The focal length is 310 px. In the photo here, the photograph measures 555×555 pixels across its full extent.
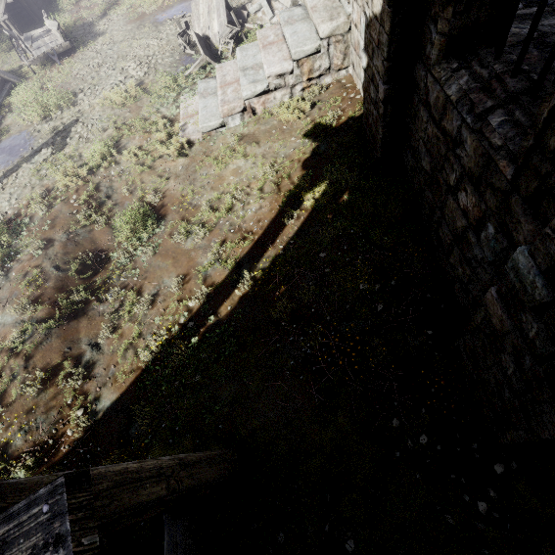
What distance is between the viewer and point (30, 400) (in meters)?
6.10

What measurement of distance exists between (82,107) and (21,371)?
9.90 meters

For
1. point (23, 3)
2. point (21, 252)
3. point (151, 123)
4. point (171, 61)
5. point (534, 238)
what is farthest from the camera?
point (23, 3)

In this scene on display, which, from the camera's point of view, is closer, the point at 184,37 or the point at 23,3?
the point at 184,37

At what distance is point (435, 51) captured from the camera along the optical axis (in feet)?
12.6

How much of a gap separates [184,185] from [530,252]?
827cm

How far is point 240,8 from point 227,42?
3.24 meters

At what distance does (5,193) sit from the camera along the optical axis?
9850 mm

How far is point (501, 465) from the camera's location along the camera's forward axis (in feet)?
12.4

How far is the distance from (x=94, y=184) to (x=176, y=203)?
2879mm

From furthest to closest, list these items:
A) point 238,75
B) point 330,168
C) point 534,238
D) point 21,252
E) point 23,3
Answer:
1. point 23,3
2. point 238,75
3. point 21,252
4. point 330,168
5. point 534,238

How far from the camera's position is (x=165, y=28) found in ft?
44.6

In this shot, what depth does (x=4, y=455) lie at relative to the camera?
18.3 feet

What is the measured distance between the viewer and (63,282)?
25.2 ft

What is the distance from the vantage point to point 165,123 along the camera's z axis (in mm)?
9905

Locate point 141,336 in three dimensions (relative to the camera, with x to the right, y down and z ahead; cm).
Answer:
(-288, 124, 661)

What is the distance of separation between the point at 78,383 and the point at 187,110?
8.36 metres

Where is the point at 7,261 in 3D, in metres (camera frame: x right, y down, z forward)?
(-7.06, -0.41, 8.20)

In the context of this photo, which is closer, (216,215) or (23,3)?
(216,215)

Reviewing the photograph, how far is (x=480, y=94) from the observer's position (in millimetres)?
3332

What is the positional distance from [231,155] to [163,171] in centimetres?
226

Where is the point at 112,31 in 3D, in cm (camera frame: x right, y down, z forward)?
(-778, -1153, 1479)

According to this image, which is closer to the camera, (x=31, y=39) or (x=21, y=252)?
(x=21, y=252)
